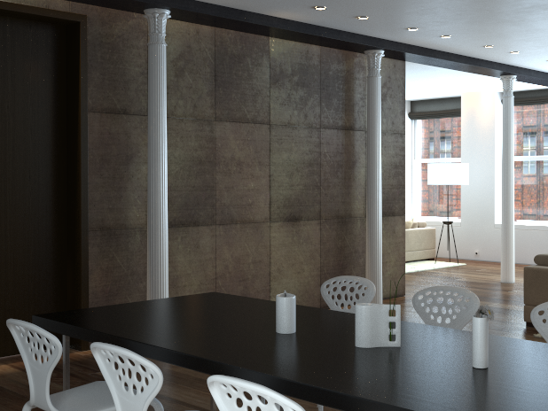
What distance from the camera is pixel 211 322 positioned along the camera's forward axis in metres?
3.84

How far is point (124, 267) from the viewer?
6914mm

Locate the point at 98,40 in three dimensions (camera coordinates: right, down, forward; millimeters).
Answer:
(-1480, -1400, 6685)

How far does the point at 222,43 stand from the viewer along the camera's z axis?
7.61m

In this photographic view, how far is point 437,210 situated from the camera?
14.9 metres

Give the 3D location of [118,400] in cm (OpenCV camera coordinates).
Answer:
(-58, 73, 297)

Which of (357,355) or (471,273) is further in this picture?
(471,273)

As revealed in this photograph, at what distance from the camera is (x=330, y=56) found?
28.5 ft

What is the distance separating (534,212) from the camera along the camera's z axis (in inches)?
531

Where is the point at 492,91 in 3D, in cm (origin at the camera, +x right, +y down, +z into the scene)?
(384, -200, 1364)

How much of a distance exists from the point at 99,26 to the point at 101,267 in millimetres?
2053

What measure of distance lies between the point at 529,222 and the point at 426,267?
2.24 metres

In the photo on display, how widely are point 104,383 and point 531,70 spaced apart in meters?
8.82

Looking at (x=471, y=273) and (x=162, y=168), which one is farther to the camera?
(x=471, y=273)

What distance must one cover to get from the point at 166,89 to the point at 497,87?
7.79m

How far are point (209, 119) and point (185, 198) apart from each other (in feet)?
2.66

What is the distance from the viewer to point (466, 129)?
14042mm

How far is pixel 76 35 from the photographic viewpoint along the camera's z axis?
6.60 m

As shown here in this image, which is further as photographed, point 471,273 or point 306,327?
point 471,273

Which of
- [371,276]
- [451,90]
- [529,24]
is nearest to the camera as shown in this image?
[529,24]

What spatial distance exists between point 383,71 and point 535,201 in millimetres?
5464

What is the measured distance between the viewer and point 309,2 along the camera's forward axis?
6.87 metres

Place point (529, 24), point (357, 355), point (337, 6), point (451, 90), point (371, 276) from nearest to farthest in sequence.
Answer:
1. point (357, 355)
2. point (337, 6)
3. point (529, 24)
4. point (371, 276)
5. point (451, 90)
